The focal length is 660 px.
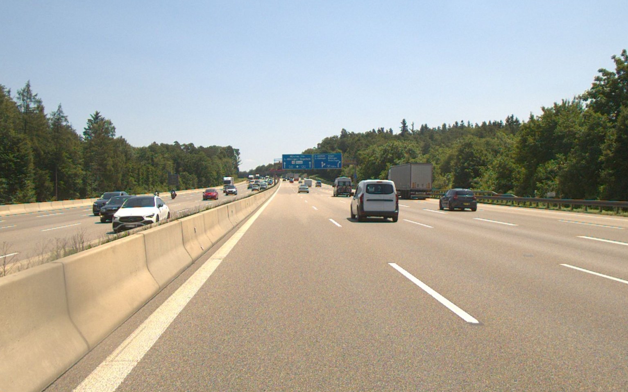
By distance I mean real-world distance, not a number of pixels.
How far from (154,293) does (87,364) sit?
3411mm

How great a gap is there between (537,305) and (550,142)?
62.1m

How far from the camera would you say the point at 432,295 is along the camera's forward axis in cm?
960

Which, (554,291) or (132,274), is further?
(554,291)

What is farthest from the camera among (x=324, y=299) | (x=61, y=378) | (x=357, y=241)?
(x=357, y=241)

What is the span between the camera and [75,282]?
6236mm

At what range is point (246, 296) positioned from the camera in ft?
30.4

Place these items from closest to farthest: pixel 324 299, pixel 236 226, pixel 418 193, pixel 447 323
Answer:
pixel 447 323 → pixel 324 299 → pixel 236 226 → pixel 418 193

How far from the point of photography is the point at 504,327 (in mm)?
7432

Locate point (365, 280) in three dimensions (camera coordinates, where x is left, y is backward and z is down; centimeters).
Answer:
(-85, -1096, 133)

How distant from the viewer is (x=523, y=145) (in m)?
69.5

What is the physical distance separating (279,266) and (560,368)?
7418mm

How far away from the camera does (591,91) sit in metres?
57.3

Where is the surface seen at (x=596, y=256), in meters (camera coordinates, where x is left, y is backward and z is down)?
(-6.39, -15.13, 1.31)

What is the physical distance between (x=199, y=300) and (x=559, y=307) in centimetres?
474

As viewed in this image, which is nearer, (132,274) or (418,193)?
(132,274)

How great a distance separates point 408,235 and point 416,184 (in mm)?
54937

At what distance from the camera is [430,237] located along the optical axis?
65.9ft

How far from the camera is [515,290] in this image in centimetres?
1019

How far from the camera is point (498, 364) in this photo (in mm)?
5788

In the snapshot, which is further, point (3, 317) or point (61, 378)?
point (61, 378)

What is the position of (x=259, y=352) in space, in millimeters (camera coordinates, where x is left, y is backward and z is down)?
(503, -6120, 1376)

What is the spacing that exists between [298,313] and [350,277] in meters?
3.29
